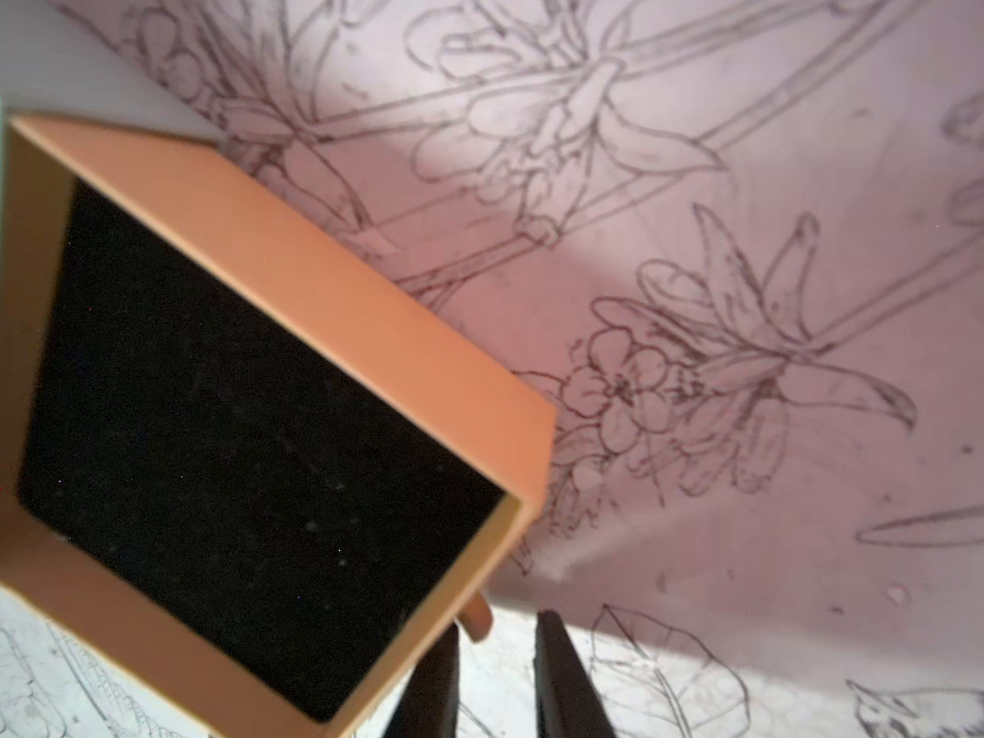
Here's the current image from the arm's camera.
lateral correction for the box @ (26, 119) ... left
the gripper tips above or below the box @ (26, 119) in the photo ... below
